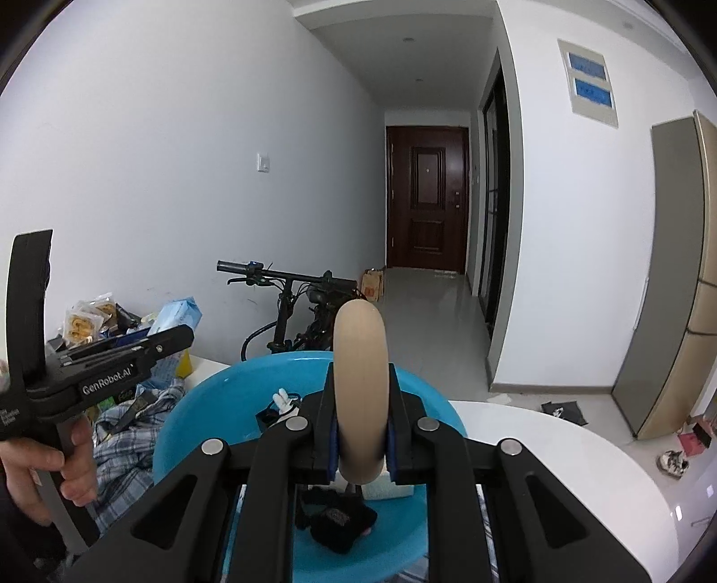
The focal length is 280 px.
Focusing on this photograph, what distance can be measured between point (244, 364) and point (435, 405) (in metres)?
0.276

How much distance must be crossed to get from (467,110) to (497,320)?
320.8 centimetres

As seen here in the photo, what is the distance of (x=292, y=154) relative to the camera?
1.439 meters

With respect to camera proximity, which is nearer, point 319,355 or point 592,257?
point 319,355

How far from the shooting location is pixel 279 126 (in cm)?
125.9

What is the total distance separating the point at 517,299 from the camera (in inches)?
50.42

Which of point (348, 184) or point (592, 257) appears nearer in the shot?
point (592, 257)

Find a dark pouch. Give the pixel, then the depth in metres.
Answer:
(336, 520), 0.210 metres

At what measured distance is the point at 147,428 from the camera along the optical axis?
12.09 inches

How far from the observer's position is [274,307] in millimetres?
1480

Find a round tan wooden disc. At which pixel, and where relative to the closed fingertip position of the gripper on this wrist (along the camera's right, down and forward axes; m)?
(361, 386), offset (0.000, -0.012, -0.053)

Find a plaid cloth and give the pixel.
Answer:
(126, 426)

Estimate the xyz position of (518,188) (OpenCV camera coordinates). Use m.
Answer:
(0.838, -0.579, 1.172)

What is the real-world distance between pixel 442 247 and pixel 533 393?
2.849 metres

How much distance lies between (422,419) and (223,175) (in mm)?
1201

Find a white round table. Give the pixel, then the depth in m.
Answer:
(560, 449), 0.294 m

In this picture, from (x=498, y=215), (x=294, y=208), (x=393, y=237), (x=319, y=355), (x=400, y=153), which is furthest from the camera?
(x=393, y=237)

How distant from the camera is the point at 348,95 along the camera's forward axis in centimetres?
210.1

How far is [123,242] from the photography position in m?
0.597

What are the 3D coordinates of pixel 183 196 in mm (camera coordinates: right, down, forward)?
(-623, -373, 798)

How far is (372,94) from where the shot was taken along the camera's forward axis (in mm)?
2775
